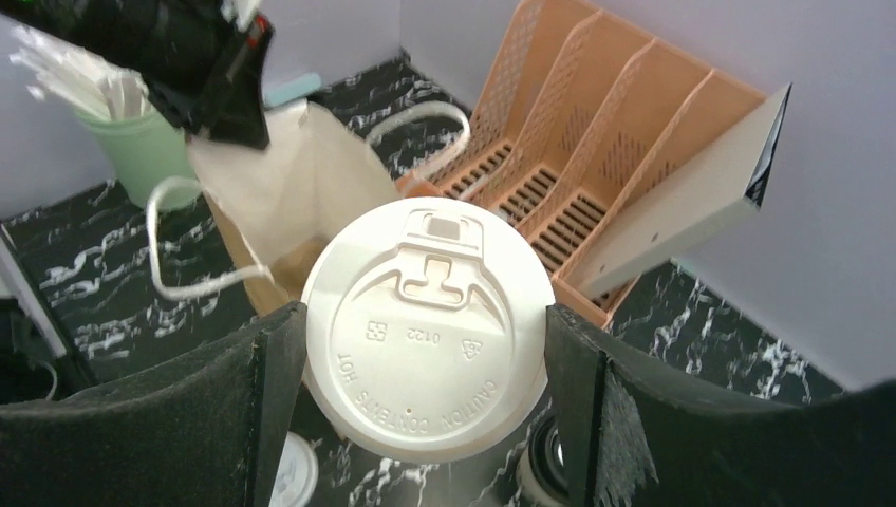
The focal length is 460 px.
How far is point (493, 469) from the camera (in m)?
0.514
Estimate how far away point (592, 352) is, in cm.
10.1
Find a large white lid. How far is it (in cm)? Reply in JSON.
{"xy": [427, 295], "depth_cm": 14.9}
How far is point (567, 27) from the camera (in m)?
0.623
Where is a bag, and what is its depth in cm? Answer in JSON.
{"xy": [287, 192], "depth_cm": 44.0}
